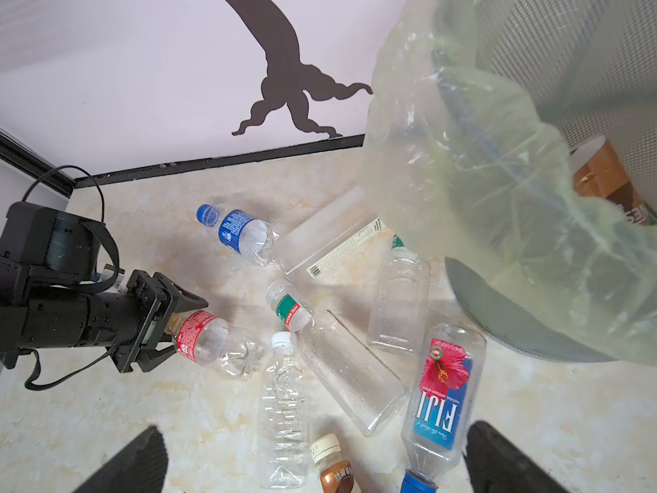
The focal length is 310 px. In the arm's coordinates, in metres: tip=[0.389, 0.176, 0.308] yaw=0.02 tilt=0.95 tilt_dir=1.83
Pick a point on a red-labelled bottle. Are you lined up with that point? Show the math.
Red-labelled bottle: at (205, 338)
Where the gripper would land if lowered straight down: (393, 426)
Error right in the picture: about -0.204 m
Error up in the picture: about 0.090 m
Picture right, in the arm's axes = (cos(yaw), sin(yaw)) = (cos(0.02), sin(0.02)) = (1.000, 0.020)
Picture up, in the arm's axes = (-sin(yaw), cos(yaw)) = (-0.020, 1.000)
Move = error right * picture right + error up * picture up = -0.204 * (1.000, 0.020) + 0.090 * (-0.020, 1.000) = (-0.206, 0.086) m
Goal = tip + move = (0.389, 0.176) + (-0.206, 0.086) = (0.183, 0.262) m
Length of the move = sqrt((-0.206)^2 + 0.086^2) = 0.223 m
Lined up (within 0.02 m)? 0.223 >= 0.02, so no
